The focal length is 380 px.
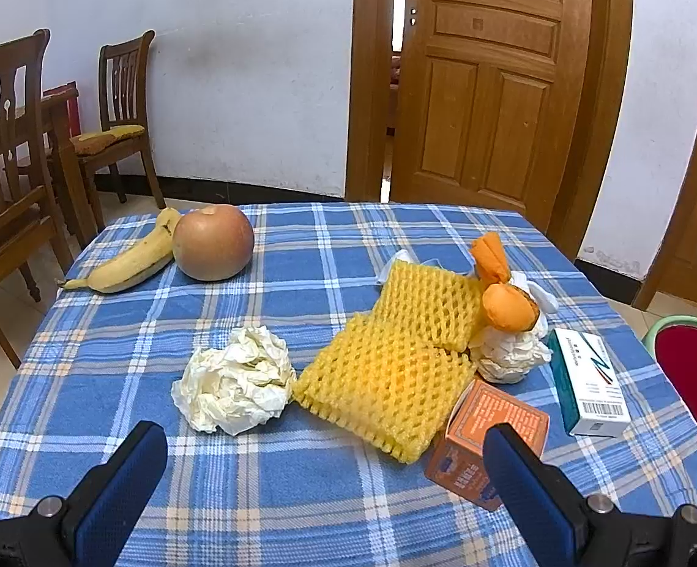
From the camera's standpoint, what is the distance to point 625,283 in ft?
4.15

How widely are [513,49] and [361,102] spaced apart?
67.7 centimetres

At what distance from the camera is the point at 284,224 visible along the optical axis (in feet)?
1.35

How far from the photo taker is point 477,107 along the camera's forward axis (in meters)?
1.41

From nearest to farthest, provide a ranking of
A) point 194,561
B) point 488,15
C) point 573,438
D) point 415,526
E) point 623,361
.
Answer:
point 194,561
point 415,526
point 573,438
point 623,361
point 488,15

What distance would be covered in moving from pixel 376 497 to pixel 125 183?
7.203 ft

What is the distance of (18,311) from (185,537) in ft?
4.91

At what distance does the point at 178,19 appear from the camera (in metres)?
1.23

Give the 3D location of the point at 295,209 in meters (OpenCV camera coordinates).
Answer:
(-0.062, -0.089, 0.443)

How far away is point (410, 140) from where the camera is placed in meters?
1.64

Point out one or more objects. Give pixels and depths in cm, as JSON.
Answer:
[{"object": "apple", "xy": [213, 241], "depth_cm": 28.7}, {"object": "orange box", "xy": [477, 411], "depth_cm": 17.1}, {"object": "blue plaid tablecloth", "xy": [308, 530], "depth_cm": 15.6}, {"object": "white-green carton", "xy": [587, 379], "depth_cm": 22.3}, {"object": "crumpled white paper ball", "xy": [236, 379], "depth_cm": 18.6}, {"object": "banana", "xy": [131, 262], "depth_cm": 29.0}]

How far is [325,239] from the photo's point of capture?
38.8 cm

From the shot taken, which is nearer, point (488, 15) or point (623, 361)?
point (623, 361)

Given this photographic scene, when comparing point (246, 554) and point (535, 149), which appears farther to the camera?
point (535, 149)

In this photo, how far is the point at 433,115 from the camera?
1.53m

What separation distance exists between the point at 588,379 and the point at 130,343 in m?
0.34

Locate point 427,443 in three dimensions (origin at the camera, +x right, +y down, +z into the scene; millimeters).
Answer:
(39, 76, 168)

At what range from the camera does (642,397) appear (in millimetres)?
231
